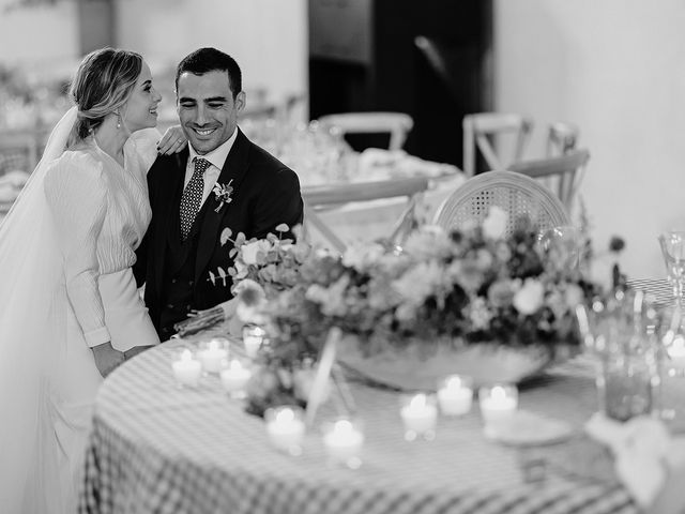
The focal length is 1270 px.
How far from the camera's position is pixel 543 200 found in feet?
10.4

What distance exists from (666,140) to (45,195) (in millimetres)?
4362

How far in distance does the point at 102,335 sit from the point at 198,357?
61 centimetres

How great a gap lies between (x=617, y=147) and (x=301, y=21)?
8.42ft

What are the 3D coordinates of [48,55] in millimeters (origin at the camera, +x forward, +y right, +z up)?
(10492, -2421, 1662)

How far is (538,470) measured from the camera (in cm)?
171

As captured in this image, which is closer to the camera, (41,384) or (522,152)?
(41,384)

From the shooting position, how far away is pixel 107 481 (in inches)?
79.7

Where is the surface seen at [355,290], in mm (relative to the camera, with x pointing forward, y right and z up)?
(2037, 21, -54)

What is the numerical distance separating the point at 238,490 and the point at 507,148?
239 inches

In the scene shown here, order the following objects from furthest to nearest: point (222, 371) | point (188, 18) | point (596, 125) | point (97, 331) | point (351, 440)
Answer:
point (188, 18)
point (596, 125)
point (97, 331)
point (222, 371)
point (351, 440)

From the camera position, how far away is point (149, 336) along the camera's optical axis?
9.60 feet

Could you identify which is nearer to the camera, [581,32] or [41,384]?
[41,384]

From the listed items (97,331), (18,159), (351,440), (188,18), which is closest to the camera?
(351,440)

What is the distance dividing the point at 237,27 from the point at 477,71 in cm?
244

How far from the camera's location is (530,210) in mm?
3188

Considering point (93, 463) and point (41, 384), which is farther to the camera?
point (41, 384)

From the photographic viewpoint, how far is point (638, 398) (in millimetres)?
1893

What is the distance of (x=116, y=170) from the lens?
291 centimetres

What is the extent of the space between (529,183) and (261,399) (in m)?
1.38

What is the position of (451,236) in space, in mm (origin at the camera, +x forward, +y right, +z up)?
(2010, 171, 33)

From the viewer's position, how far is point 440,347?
6.59ft

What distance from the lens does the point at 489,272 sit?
2004 mm
